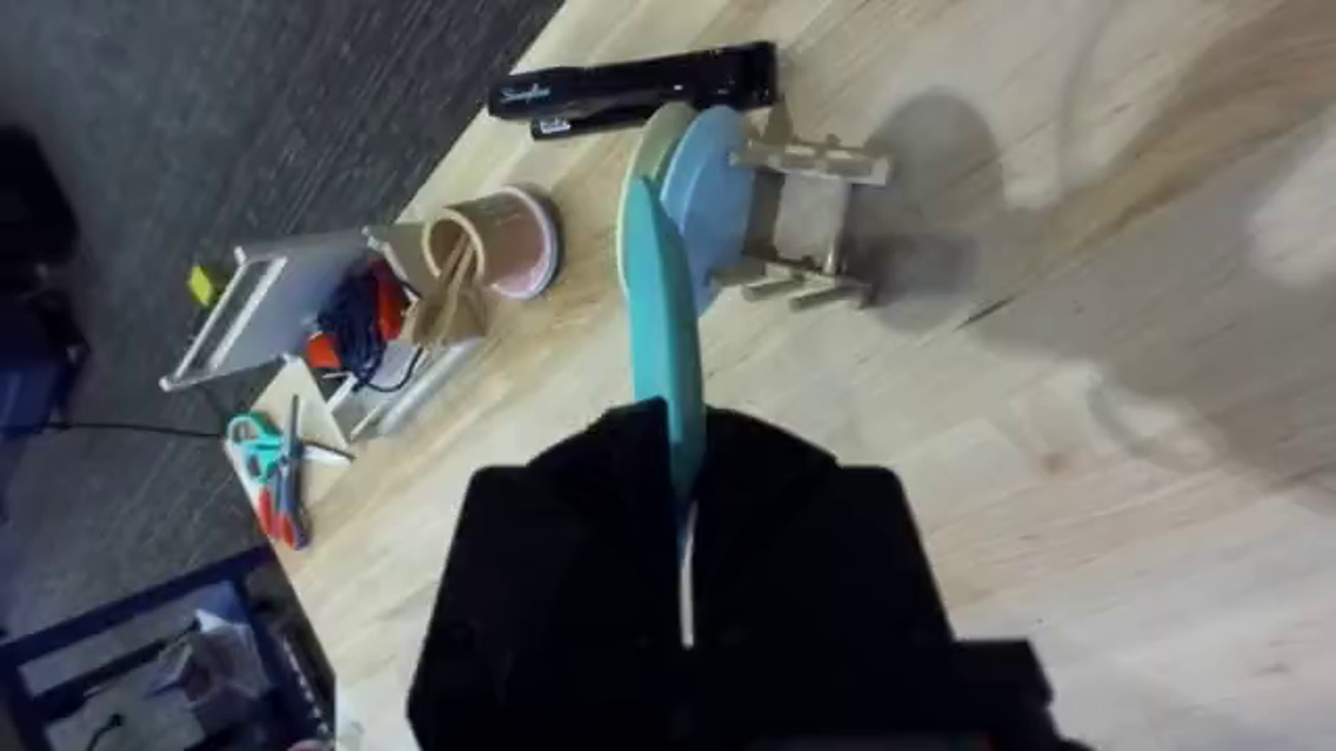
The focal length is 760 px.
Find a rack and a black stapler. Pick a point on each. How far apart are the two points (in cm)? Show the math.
Rack: pixel (810, 209), depth ≈ 43.8 cm
Black stapler: pixel (635, 88), depth ≈ 44.1 cm
Difference across the image ≈ 12.3 cm
Depth difference = 44.1 − 43.8 = 0.3 cm
Straight-line distance = √(difference across the image² + depth difference²) = √(12.3² + 0.3²) = 12.3 cm
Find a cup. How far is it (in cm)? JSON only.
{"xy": [495, 247], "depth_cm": 50.6}
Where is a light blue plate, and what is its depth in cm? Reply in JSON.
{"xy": [710, 178], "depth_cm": 37.4}
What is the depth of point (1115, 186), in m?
0.355
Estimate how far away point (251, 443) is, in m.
0.835
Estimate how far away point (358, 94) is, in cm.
215.3
